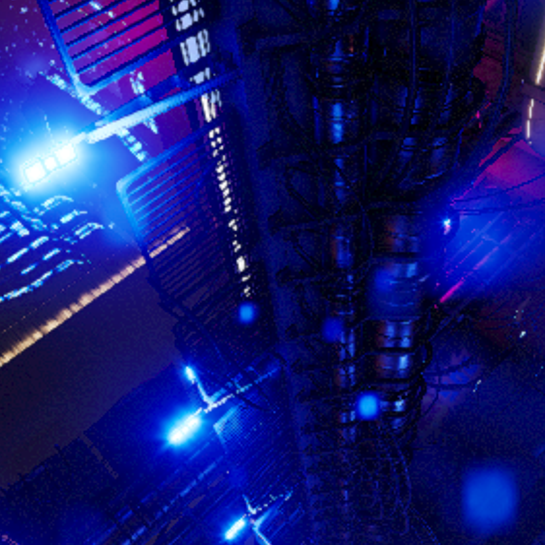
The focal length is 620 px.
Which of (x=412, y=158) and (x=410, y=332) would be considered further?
(x=410, y=332)

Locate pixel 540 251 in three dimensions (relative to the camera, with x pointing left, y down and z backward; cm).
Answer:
(-1509, -103, -3474)

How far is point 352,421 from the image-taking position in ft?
58.5

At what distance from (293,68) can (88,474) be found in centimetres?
1904

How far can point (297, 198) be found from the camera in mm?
11362

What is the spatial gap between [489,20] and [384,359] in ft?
40.4

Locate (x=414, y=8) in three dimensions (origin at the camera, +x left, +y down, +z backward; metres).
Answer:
(-1.91, -3.44, -8.74)

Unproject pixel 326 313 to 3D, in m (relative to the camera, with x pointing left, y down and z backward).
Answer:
(-1.27, 1.01, -14.26)

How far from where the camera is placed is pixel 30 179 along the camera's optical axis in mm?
8243

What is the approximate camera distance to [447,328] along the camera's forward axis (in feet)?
97.8

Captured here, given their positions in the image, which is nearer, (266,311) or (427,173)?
(427,173)

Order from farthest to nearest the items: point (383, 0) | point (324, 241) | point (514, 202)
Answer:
point (514, 202), point (324, 241), point (383, 0)

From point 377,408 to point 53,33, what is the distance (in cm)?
1338

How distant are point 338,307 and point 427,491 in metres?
23.0

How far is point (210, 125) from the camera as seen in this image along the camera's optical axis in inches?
382

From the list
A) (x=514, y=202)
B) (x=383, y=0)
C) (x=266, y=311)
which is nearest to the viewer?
(x=383, y=0)

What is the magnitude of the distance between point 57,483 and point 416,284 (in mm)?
16312

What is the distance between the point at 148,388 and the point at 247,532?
23.7 ft

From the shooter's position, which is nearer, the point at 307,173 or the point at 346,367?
the point at 307,173

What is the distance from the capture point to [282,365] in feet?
48.8

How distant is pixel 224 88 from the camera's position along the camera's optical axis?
9801 mm

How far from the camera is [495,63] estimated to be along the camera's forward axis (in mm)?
21301

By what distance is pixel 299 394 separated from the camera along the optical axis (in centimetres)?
1626
